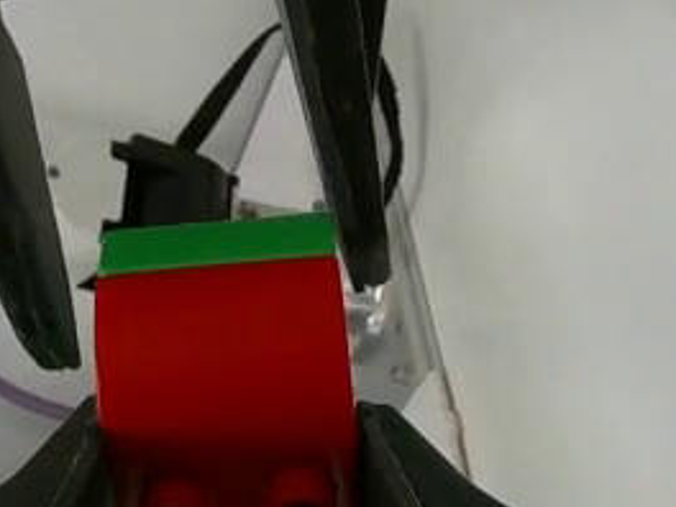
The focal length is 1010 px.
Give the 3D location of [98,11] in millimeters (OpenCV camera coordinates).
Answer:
(-200, -201, 829)

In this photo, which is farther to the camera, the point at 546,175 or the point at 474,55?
the point at 474,55

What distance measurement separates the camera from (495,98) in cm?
48.8

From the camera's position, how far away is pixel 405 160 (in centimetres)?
57.8

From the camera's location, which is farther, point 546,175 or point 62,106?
point 62,106

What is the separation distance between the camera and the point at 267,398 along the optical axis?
0.398 ft

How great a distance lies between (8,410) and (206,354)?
47.30 inches

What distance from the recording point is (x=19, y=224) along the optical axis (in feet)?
0.45

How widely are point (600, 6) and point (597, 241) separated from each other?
0.10m

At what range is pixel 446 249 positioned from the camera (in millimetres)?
511

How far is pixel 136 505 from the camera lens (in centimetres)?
12.7

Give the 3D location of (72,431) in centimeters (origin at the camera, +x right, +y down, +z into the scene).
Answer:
(-3.4, 2.3, 12.5)

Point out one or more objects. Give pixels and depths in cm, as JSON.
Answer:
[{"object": "red plastic brick", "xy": [221, 380], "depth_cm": 12.1}]

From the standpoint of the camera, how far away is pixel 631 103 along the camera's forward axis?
386mm

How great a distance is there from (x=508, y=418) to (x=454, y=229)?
114 millimetres

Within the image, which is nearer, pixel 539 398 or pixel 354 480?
pixel 354 480

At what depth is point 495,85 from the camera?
0.49 metres

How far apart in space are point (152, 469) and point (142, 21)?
0.77 metres
